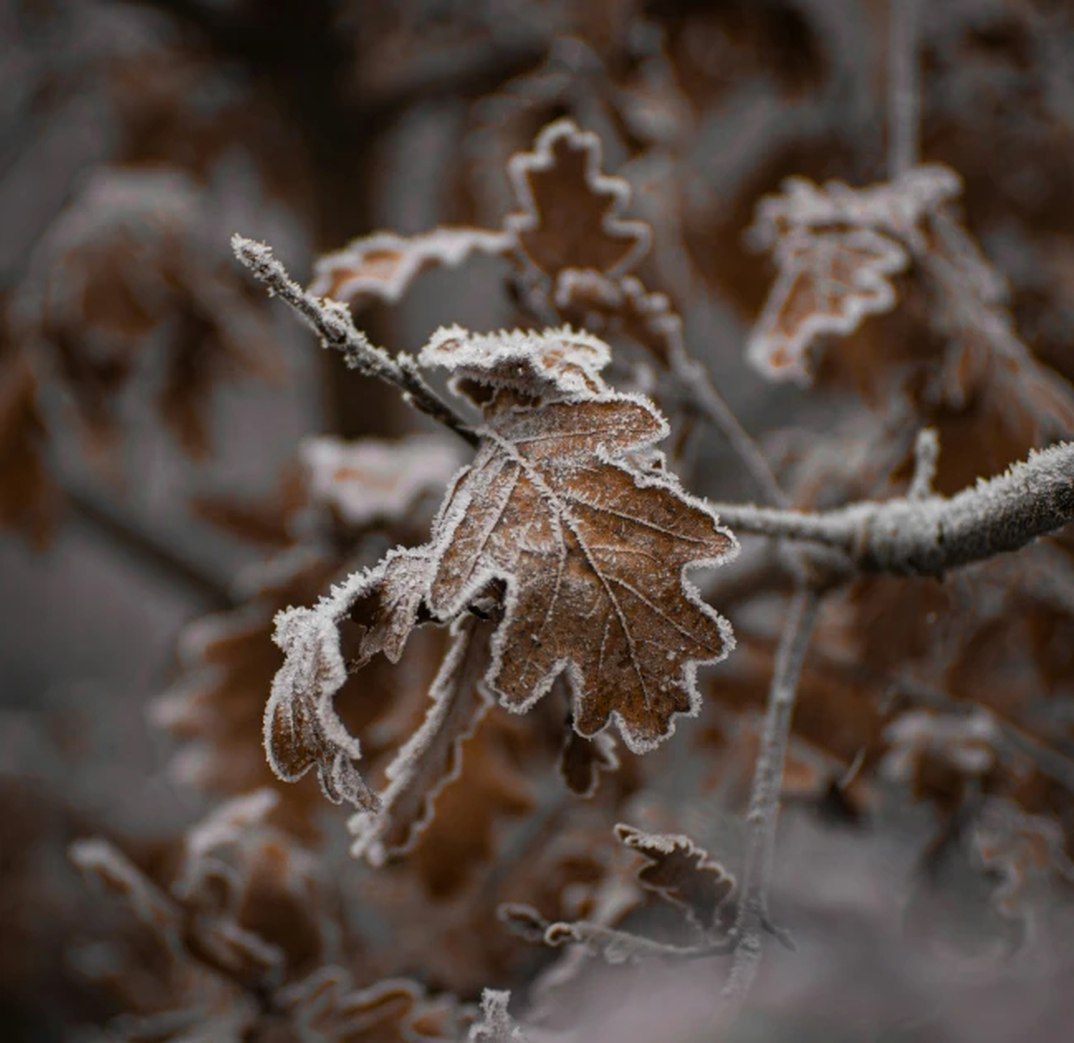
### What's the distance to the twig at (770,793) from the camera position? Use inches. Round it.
11 inches.

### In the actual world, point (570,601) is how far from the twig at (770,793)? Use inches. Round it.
3 inches.

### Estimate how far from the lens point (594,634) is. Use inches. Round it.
9 inches.

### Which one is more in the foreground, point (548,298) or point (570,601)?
Point (570,601).

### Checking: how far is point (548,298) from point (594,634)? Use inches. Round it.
5 inches.

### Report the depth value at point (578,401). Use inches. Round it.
10 inches.

